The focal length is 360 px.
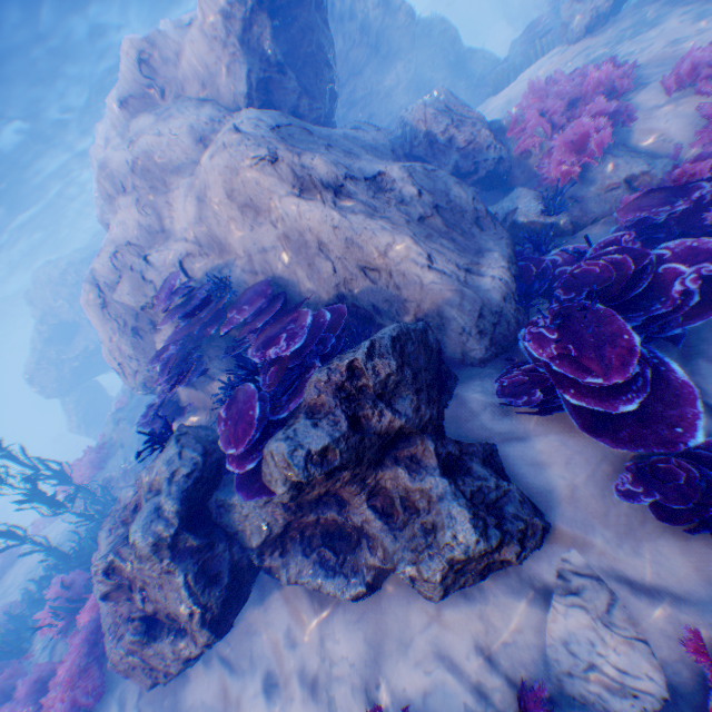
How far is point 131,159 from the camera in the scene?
7496 millimetres

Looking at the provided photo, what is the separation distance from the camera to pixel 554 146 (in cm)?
650

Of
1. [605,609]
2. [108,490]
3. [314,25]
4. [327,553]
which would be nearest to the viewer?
[605,609]

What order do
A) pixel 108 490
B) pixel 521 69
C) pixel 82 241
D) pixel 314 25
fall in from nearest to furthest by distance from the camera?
pixel 314 25 < pixel 108 490 < pixel 521 69 < pixel 82 241

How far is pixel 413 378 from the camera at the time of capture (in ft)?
11.6

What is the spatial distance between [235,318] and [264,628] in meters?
4.27

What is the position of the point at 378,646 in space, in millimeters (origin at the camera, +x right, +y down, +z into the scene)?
(230, 2934, 3590)

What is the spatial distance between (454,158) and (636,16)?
681 centimetres

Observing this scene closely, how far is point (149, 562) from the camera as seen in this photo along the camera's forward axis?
409 cm

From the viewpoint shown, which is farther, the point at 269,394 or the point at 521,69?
the point at 521,69

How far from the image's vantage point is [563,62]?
9992mm

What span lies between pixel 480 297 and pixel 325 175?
9.28 ft

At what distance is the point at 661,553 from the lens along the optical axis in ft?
9.56

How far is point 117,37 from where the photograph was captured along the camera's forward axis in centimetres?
1519

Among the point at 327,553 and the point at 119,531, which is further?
the point at 119,531

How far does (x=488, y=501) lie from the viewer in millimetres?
3283

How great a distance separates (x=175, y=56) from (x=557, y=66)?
33.3ft

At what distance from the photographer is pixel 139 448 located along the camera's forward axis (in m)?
12.0

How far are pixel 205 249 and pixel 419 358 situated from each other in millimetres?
5035

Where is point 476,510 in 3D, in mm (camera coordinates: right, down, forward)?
(1064, 1358, 3139)

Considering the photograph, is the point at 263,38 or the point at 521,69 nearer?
the point at 263,38

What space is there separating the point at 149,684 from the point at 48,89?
2032 cm

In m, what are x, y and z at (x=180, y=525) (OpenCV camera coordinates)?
(-2.00, 1.93, 4.06)
